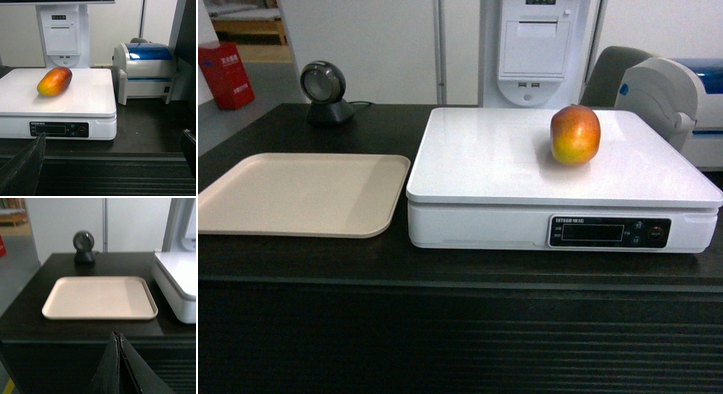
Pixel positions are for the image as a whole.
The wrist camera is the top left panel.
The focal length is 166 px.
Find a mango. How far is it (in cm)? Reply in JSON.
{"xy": [55, 80], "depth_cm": 38.9}
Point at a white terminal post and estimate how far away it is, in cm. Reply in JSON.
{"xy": [60, 35], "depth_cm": 57.0}
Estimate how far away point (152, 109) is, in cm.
51.9
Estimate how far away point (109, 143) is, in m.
0.396
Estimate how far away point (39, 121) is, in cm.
35.8
